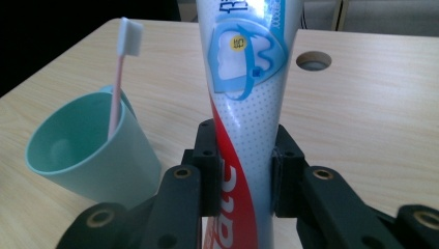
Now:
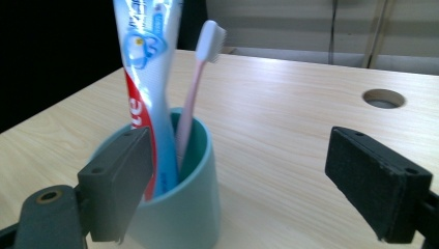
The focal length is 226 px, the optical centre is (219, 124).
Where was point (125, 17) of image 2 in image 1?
moved
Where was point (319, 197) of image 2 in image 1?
hidden
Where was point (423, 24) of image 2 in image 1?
out of view
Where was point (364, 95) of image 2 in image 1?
[298, 59]
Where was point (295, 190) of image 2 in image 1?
hidden
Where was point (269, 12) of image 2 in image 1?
out of view
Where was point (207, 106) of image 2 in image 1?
[156, 81]
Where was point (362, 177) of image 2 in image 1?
on the gripper
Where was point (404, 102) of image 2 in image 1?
[330, 63]
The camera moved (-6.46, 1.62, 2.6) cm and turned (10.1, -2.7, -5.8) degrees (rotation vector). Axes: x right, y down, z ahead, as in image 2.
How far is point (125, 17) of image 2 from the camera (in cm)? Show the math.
Match in image 1: it moved, so can't triangulate
Depth by eye ~ 14.3 cm
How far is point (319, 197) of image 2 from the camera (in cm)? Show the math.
Match in image 1: hidden, so can't triangulate
Depth by eye ~ 21.1 cm
